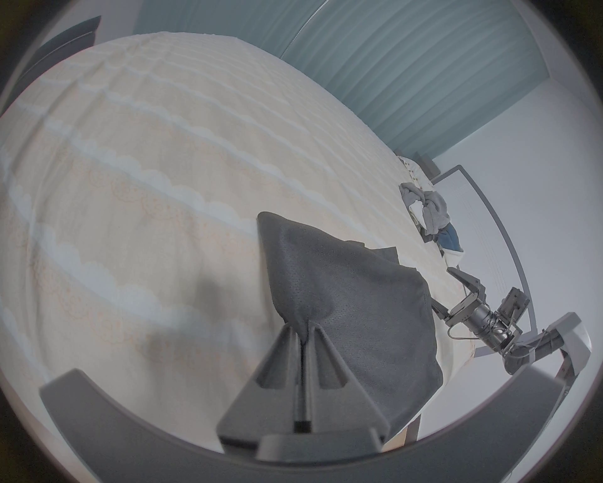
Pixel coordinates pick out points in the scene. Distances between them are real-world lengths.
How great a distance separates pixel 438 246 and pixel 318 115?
751 mm

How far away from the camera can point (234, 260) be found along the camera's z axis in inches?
4.12

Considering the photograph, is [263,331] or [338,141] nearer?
[263,331]

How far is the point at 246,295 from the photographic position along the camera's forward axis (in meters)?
0.10

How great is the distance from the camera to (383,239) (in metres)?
0.26

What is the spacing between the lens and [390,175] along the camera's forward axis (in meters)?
0.53

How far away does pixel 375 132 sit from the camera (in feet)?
4.09

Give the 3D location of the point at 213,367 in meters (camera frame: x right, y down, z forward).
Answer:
(-0.047, 0.068, 0.068)

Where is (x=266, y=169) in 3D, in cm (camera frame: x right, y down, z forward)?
(-3.5, -7.5, 15.9)

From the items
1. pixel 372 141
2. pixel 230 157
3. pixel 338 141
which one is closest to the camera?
pixel 230 157

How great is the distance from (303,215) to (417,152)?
6.288 ft

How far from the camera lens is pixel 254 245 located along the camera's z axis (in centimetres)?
11.8

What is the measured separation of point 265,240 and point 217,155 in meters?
0.09

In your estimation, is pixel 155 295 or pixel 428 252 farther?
pixel 428 252

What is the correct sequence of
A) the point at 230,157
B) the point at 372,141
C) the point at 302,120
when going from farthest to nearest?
the point at 372,141 > the point at 302,120 > the point at 230,157

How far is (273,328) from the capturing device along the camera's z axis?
0.10 meters

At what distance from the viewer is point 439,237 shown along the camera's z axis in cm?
60.6

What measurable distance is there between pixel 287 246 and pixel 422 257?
43.4 centimetres

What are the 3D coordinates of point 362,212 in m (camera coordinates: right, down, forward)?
(0.100, -0.047, 0.247)

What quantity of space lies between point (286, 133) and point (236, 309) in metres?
0.24

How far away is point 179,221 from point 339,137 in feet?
1.32

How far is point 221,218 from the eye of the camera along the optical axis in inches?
4.37
